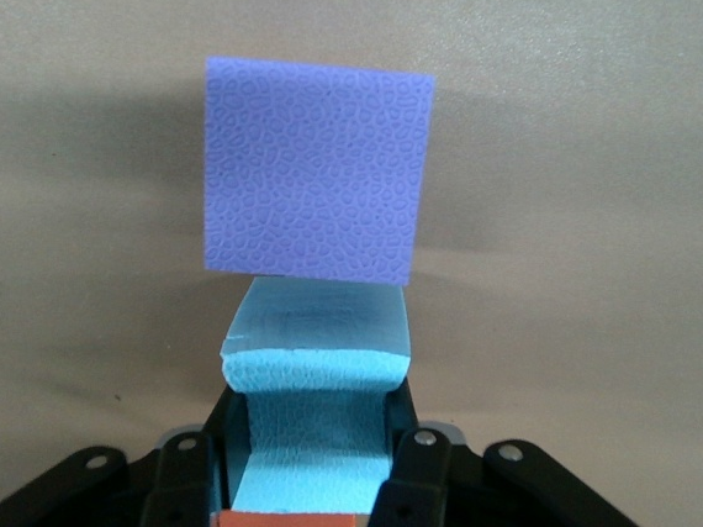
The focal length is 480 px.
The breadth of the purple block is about 2.3 inches.
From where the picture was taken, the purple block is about 4.9 inches away.
